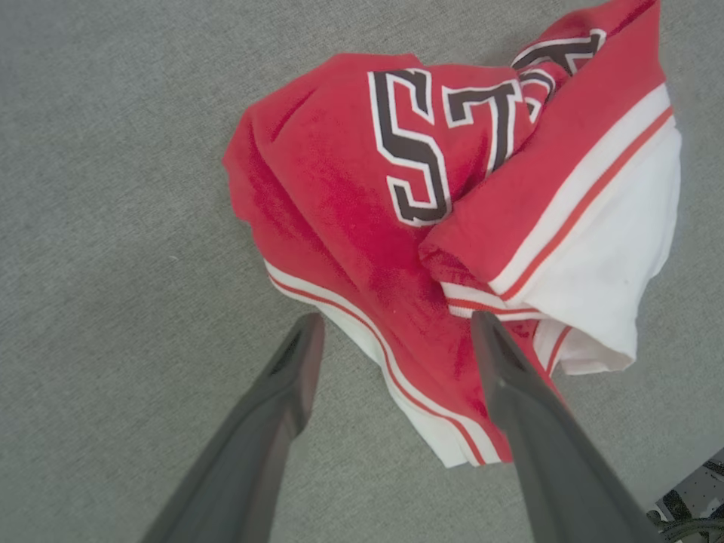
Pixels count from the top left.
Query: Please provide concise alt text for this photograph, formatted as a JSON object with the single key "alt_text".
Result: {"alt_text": "A crumpled red and white fabric item with dark, white-outlined lettering lies on a gray surface beneath two gripper fingers."}
Query: From the camera, how far is the spot at (529, 425)? Give it in inches. Answer in JSON.
Result: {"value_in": 2.6}
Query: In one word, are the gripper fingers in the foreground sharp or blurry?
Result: Blurry
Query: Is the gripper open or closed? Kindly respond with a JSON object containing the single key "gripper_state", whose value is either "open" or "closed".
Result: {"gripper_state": "open"}
Query: Please compute the straight-line distance between the spot at (529, 425) and the garment seen at (413, 211). Give it in inches. Answer in JSON.
Result: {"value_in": 3.4}
